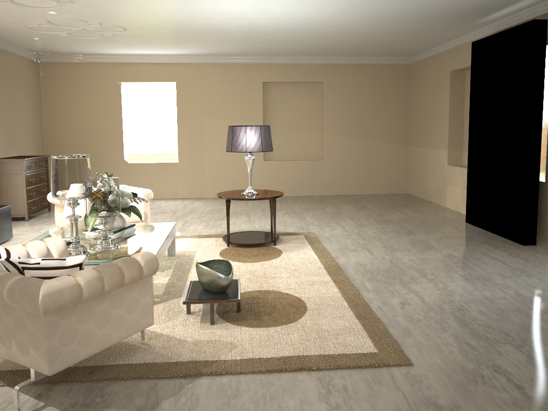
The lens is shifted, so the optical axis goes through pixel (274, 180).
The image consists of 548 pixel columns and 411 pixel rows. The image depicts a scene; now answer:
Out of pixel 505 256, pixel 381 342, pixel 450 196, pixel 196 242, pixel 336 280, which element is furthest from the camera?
pixel 450 196

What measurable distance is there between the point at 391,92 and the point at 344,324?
6.11m

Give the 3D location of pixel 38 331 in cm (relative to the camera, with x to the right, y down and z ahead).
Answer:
(-96, 62, 193)

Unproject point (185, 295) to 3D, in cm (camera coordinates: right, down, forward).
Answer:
(-53, 70, 285)

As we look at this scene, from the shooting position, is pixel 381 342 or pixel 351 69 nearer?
pixel 381 342

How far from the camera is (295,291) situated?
10.9 feet

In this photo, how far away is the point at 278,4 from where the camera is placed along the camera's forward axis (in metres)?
4.63

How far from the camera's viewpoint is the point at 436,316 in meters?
2.91

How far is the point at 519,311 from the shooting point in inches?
117

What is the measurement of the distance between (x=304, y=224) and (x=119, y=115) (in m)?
3.95

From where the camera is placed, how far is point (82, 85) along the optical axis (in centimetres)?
774

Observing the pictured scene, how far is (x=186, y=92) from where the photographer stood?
25.9ft

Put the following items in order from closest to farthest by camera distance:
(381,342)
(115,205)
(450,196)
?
1. (381,342)
2. (115,205)
3. (450,196)

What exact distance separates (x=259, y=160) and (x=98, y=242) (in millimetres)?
4910

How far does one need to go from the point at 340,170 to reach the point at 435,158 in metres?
1.67

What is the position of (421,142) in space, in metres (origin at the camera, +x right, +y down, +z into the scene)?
(2.43, -0.62, 7.77)

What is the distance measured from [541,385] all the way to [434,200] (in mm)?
5372

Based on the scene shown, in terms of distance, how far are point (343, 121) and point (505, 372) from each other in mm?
6215

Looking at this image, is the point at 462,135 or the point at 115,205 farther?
the point at 462,135

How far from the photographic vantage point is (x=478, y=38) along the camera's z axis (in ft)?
19.1

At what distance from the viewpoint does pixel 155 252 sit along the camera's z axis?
20.1 ft

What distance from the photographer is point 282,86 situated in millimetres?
8155

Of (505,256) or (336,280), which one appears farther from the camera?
(505,256)
